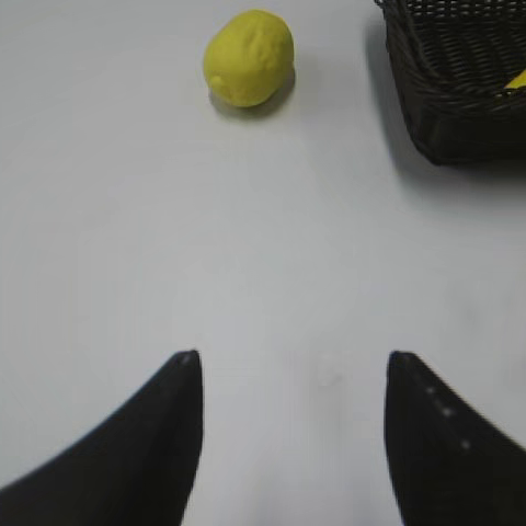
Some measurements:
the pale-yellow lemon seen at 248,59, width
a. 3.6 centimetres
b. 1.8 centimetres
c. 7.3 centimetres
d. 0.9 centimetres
c.
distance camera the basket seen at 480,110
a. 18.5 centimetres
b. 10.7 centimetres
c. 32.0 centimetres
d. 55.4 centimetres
c.
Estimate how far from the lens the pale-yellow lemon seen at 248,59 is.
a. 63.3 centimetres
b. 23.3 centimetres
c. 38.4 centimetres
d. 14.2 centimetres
c.
